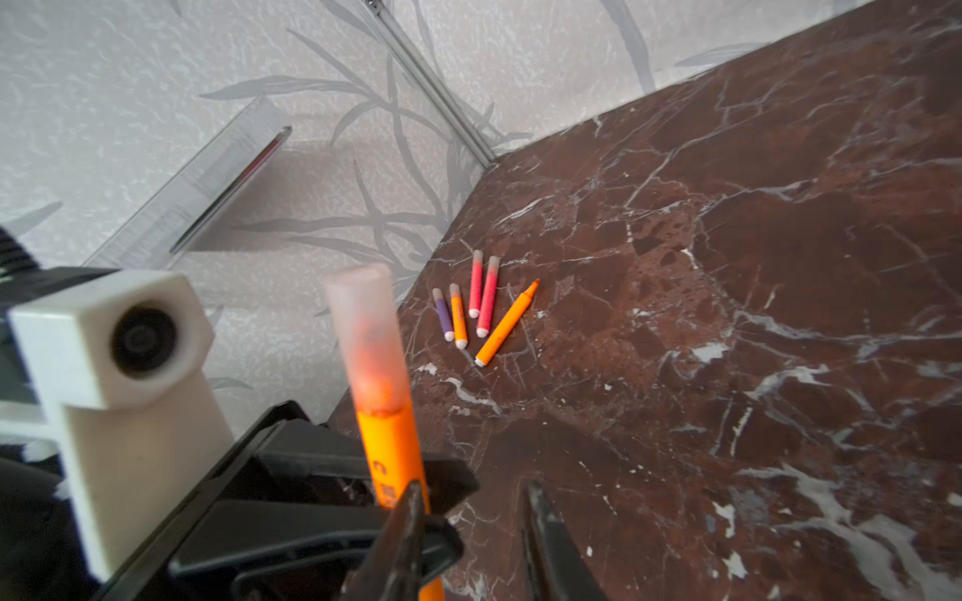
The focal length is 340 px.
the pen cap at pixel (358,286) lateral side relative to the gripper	left
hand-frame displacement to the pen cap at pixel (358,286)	left: 0.024 m, up: 0.056 m, forward: 0.010 m
